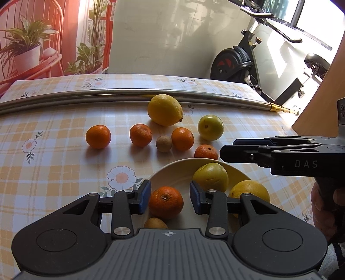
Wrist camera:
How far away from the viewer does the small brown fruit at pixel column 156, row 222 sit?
about 154 millimetres
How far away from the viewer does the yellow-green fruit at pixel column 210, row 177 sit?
about 186 millimetres
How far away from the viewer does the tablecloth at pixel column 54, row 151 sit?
about 204 millimetres
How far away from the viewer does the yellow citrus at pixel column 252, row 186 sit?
about 175 millimetres
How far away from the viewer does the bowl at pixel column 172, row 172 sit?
about 206 millimetres
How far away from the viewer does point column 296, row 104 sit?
about 663 millimetres
